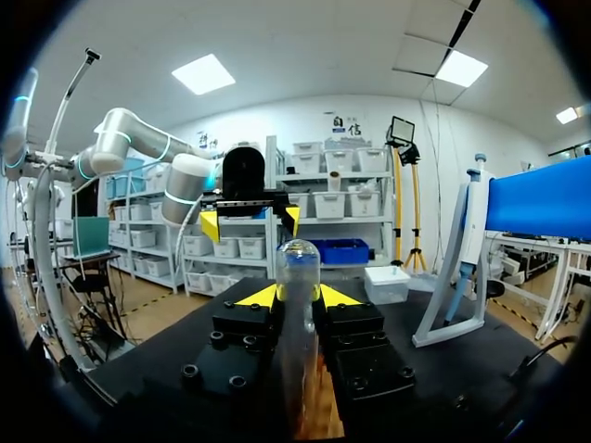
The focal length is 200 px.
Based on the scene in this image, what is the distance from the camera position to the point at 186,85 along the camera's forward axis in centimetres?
168.7

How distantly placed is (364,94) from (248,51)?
162.7 centimetres

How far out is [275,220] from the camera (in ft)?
6.125

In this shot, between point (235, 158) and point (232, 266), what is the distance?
232.4 cm

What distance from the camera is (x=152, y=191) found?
85.62 inches

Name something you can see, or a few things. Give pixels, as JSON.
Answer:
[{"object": "clear test tube", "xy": [297, 270]}]

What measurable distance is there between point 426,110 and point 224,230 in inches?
130.65

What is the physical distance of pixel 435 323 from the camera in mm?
279

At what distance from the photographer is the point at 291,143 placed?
2347mm

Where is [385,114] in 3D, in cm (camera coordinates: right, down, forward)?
(118.8, -141.4, 211.5)

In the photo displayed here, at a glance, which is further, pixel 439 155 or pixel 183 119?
pixel 183 119

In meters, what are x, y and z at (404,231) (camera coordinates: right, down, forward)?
(1.299, 0.123, 2.071)

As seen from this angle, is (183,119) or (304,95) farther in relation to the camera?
(183,119)

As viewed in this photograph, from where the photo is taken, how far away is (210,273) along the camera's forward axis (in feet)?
6.767

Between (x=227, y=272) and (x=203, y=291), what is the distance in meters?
0.396

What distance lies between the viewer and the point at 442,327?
25.9 cm

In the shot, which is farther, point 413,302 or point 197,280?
point 197,280

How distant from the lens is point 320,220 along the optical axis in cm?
177.2
